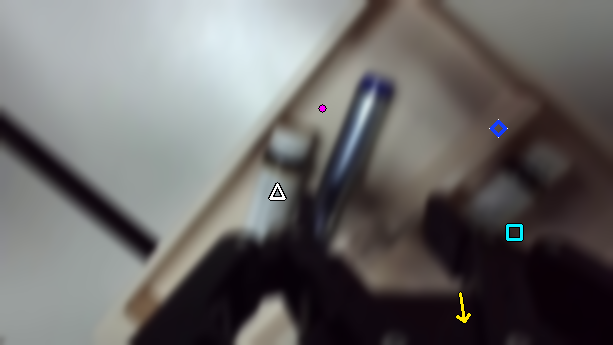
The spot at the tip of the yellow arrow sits 8.7 cm from the camera.
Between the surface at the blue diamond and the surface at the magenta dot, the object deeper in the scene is the surface at the magenta dot.
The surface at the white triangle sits 18.9 cm from the camera.
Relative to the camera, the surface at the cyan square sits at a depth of 20.0 cm.
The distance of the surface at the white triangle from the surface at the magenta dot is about 5.2 cm.
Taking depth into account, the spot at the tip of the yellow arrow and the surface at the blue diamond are 10.9 cm apart.
